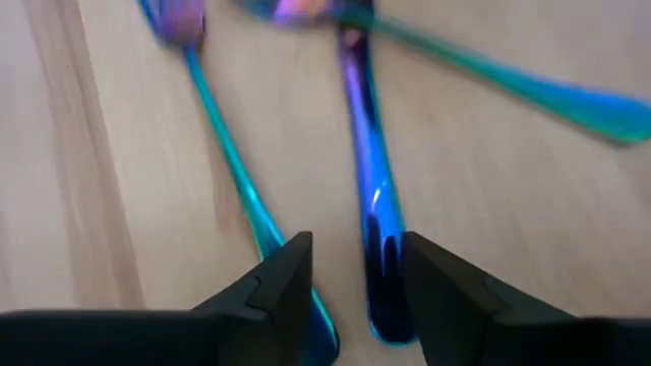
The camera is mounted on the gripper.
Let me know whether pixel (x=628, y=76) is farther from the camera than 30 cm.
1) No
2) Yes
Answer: 1
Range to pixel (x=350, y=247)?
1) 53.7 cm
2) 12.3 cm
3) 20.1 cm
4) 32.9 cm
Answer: 2
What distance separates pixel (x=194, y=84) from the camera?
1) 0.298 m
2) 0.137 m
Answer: 2
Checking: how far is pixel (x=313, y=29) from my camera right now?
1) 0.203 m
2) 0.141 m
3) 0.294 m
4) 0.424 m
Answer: 2
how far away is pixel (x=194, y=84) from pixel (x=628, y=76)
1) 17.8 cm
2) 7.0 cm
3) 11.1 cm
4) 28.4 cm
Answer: 1
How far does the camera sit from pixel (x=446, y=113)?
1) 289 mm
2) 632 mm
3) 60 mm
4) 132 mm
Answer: 4
